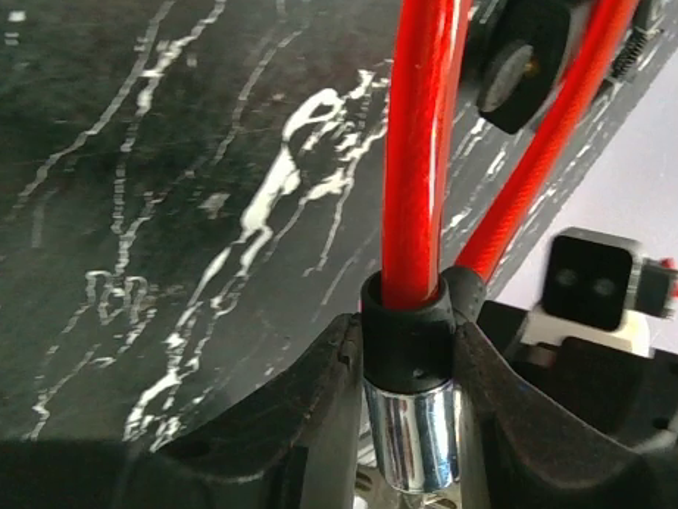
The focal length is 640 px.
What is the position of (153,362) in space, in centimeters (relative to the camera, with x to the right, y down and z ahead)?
(-5.5, 3.3, 19.8)

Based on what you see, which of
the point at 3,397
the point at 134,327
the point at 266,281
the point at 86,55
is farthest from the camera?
the point at 266,281

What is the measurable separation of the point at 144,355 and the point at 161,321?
0.039 feet

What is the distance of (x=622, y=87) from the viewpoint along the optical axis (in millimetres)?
516

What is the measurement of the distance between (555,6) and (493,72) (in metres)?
0.04

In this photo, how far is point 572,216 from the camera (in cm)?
67.9

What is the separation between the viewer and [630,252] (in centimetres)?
27.6

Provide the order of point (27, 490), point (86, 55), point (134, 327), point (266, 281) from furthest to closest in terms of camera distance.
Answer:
1. point (266, 281)
2. point (134, 327)
3. point (86, 55)
4. point (27, 490)

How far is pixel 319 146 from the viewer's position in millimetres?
193

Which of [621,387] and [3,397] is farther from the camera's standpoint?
[621,387]

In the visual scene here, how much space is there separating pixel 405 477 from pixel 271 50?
0.338 ft

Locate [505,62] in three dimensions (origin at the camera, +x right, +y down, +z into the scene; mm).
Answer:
(58, -66, 215)

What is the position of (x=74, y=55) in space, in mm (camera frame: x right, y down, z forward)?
(-44, -34, 113)

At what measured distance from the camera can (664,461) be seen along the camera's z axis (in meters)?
0.03

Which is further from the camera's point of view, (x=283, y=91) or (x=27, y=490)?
(x=283, y=91)

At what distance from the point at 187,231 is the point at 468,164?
0.18 m

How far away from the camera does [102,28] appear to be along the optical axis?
11.4 cm

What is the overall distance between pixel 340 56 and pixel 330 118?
0.02m

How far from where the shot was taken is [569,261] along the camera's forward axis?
29.0 centimetres

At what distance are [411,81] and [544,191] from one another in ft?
1.49

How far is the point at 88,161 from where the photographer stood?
13.1 centimetres

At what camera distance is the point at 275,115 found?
16.8 centimetres
